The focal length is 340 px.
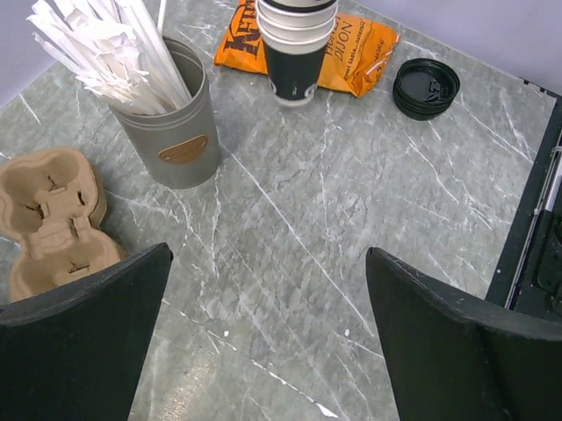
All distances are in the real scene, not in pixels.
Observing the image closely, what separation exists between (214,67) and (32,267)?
376mm

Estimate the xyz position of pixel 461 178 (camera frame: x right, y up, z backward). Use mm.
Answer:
(264, 50, -498)

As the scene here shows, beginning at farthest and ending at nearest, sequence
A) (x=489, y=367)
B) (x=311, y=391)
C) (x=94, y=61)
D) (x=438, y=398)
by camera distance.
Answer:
(x=311, y=391), (x=94, y=61), (x=438, y=398), (x=489, y=367)

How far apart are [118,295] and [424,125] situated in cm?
52.9

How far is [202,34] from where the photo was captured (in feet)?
1.862

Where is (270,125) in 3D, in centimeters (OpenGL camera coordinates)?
(-1.5, 12.9, -50.9)

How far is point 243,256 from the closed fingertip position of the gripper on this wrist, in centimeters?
29.0

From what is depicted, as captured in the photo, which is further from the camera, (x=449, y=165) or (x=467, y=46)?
(x=467, y=46)

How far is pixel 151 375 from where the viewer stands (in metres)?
0.379

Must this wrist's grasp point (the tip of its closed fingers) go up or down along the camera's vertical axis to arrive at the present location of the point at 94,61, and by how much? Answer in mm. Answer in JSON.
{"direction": "up", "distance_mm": 134}

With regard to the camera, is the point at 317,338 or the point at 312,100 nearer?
the point at 317,338

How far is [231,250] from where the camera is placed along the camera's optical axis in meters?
0.437

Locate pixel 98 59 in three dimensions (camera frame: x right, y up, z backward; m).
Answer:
(-0.138, 0.117, -0.260)

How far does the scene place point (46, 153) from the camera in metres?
0.393

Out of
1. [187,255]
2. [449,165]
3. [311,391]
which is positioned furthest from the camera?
[449,165]

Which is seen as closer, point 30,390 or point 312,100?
point 30,390

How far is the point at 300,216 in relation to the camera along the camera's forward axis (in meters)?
0.460

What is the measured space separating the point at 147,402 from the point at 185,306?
0.349 feet

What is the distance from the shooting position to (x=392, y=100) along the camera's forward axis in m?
0.542

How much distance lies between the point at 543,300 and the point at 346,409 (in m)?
0.291

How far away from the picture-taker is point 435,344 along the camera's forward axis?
3.25 inches

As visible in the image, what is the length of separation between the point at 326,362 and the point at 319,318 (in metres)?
0.049

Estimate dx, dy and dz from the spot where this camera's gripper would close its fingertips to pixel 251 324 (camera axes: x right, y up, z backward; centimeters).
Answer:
(-2.8, -11.4, -25.6)

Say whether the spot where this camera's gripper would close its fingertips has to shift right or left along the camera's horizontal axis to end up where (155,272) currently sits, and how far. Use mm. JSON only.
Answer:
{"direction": "left", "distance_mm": 42}

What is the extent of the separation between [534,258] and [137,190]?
1.774 feet

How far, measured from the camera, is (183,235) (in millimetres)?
440

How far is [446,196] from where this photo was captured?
1.593ft
